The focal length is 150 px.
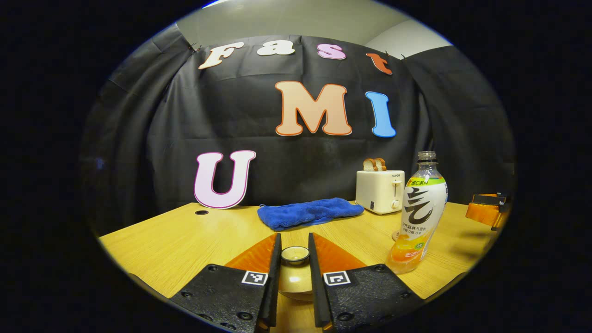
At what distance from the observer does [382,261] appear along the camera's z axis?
0.167 metres

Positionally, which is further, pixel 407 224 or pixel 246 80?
pixel 246 80

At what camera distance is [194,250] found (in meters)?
0.198

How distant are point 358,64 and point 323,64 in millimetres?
238

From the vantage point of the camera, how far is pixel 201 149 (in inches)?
23.62

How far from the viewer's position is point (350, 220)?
0.397 meters

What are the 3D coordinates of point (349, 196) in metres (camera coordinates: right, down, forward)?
(0.263, 0.151, 0.671)

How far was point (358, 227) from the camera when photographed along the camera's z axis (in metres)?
0.340

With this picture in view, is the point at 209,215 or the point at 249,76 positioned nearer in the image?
the point at 209,215

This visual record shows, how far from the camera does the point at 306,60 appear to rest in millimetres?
651

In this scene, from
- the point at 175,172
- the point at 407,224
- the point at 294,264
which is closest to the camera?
the point at 294,264

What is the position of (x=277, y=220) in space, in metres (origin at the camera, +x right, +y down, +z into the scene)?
(-0.046, 0.153, 0.365)

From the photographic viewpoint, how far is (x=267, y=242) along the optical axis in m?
0.123

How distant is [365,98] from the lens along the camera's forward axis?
65.0 cm

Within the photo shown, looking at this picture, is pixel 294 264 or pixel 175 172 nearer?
pixel 294 264

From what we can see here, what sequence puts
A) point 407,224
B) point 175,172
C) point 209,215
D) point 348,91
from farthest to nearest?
1. point 348,91
2. point 175,172
3. point 209,215
4. point 407,224

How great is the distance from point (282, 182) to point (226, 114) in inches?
17.98

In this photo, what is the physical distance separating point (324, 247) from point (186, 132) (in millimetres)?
784

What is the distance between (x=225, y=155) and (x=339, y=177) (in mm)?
536

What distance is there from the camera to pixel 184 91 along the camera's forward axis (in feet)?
1.787

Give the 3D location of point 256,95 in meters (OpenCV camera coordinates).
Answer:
(-0.189, -0.412, 0.628)

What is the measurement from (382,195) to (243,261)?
0.450 m

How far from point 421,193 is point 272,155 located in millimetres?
586
